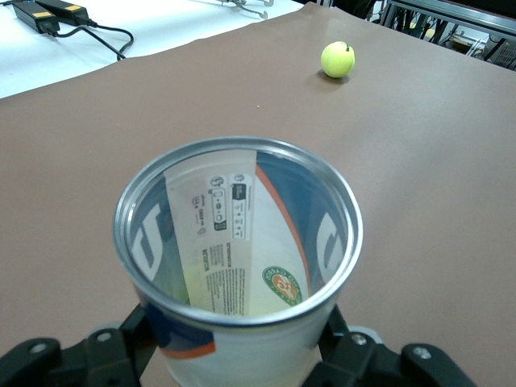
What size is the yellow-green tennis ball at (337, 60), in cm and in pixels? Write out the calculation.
True span ≈ 6.7 cm
Endpoints: (337, 41), (337, 77)
Span in pixels = 77 − 41 = 36 px
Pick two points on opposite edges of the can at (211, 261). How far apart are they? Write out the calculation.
True span ≈ 7.2 cm
Endpoints: (121, 261), (355, 261)
Span in pixels = 355 − 121 = 234 px
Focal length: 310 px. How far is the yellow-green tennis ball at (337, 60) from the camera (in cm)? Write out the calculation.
Distance = focal length × true span / span in pixels = 310 × 6.7 / 36 = 57.7 cm
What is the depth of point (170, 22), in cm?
74.8
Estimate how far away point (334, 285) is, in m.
0.094
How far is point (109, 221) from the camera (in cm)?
33.1
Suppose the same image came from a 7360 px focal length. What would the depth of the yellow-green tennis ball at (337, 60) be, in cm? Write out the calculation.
Distance = focal length × true span / span in pixels = 7360 × 6.7 / 36 = 1369.8 cm
